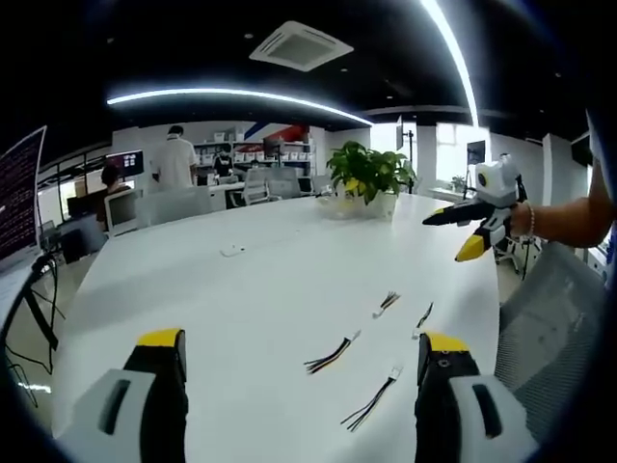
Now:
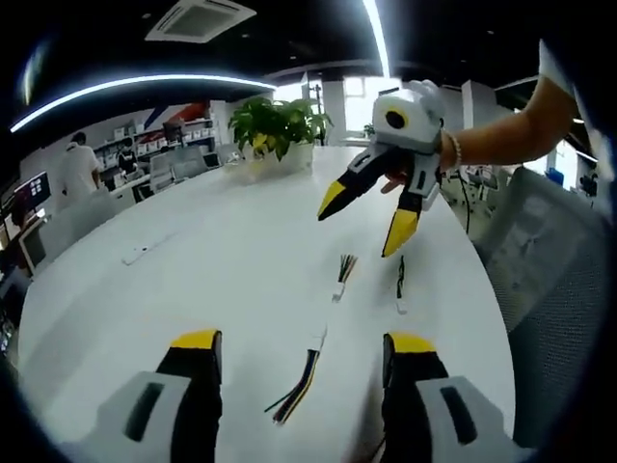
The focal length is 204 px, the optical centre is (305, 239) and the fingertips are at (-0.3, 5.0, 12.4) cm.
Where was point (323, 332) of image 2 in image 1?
[357, 331]
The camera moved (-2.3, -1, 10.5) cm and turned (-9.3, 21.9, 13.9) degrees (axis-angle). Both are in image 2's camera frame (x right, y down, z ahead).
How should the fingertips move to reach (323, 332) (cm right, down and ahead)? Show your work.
Match in image 1: (357, 331)
Lens distortion: too large to triangulate
Estimated depth ~ 17.1 cm
Right of the camera ~ 1.6 cm
Down from the camera ~ 8.3 cm
From the fingertips = (right, down, depth) - fingertips = (1.6, 8.3, 17.1) - (-0.3, 5.0, 12.4) = (1.9, 3.3, 4.7) cm
Is that point where the fingertips would close? no
